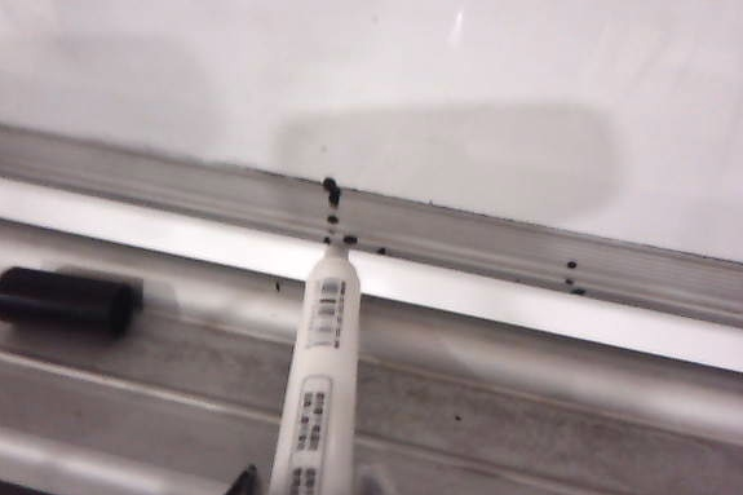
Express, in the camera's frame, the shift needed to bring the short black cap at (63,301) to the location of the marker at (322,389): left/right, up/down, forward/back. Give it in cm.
right 7.0 cm, down 1.5 cm and back 3.5 cm
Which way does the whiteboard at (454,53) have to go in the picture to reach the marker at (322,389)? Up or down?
down
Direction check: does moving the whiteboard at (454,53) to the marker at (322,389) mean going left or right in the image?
left
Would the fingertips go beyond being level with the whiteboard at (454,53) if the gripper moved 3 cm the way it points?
no
